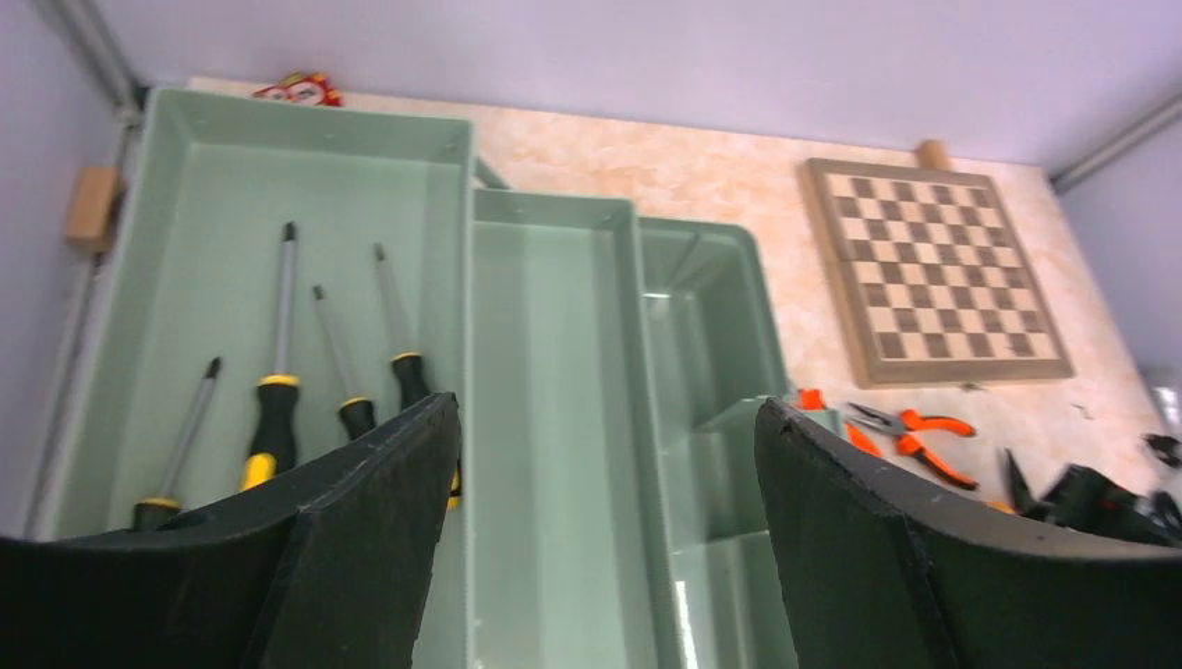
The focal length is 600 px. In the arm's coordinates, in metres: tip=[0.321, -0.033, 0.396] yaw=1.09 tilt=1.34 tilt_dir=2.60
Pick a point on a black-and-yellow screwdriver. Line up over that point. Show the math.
Black-and-yellow screwdriver: pixel (272, 445)
Where the gripper would land: (502, 544)
Gap right in the picture ≈ -0.119 m
Gap up in the picture ≈ 0.032 m
Picture right, in the arm's axes = (cos(yaw), sin(yaw)) = (cos(1.09), sin(1.09)) = (0.462, 0.887)
Picture up, in the arm's axes = (-sin(yaw), cos(yaw)) = (-0.887, 0.462)
Move = gap right × picture right + gap up × picture up = -0.119 × (0.462, 0.887) + 0.032 × (-0.887, 0.462) = (-0.083, -0.091) m
New position = tip + move = (0.321, -0.033) + (-0.083, -0.091) = (0.238, -0.124) m
Distance to move = √((-0.083)² + (-0.091)²) = 0.123 m
Lined up before the move (within 0.02 m)? 0.123 ≥ 0.02, so no
